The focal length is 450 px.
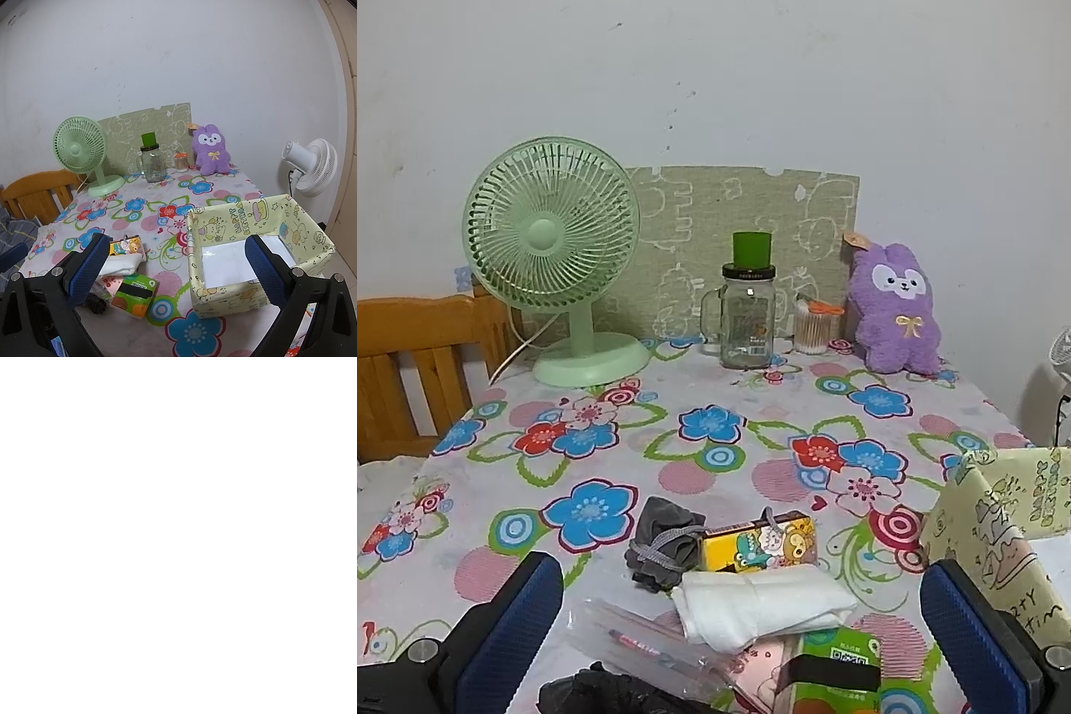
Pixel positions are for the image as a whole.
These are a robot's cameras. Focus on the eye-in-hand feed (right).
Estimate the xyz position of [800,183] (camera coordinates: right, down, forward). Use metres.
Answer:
(0.131, -0.280, 0.673)

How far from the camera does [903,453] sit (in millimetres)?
428

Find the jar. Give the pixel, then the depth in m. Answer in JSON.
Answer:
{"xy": [747, 317], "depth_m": 0.603}

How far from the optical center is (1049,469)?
0.256 m

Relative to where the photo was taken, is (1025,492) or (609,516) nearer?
(1025,492)

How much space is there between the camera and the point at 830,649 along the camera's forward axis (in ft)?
0.642

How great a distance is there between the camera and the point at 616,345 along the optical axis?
2.186 feet

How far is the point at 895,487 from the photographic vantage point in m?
0.377

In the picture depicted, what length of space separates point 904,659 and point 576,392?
1.590 feet

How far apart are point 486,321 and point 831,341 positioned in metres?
0.583

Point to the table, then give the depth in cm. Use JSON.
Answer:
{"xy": [661, 387], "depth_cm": 58.0}

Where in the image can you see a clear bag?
[633,646]

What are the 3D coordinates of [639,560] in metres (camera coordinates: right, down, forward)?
(-0.049, 0.129, 0.266)

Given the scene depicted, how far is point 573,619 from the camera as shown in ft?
0.727

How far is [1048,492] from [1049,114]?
2.555ft

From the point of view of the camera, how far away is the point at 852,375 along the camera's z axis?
24.10 inches

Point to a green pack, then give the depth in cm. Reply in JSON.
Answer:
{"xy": [834, 689], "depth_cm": 17.3}

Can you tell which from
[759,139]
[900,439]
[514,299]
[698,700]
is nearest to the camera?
[698,700]

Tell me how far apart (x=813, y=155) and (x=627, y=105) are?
0.982 feet

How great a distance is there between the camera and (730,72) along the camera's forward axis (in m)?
0.606

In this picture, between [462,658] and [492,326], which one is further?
[492,326]

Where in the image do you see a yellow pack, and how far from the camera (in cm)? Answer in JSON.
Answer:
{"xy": [759, 541], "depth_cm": 26.0}
